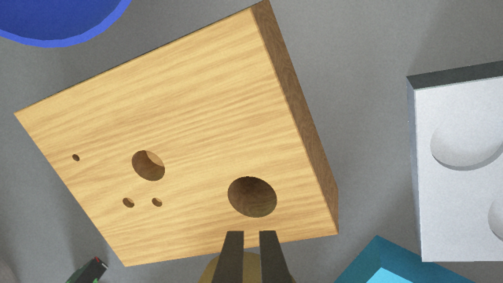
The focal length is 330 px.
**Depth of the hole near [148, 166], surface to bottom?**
Approx. 0.5 inches.

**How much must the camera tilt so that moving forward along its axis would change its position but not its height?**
Approx. 59 deg.

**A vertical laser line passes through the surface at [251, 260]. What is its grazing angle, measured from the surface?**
Approx. 5 deg.

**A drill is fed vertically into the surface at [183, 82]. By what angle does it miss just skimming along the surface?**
Approx. 90 deg.

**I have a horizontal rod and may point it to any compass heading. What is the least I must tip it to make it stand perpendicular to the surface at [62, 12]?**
Approx. 38 deg.

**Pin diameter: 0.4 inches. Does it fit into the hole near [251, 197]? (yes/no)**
Yes.

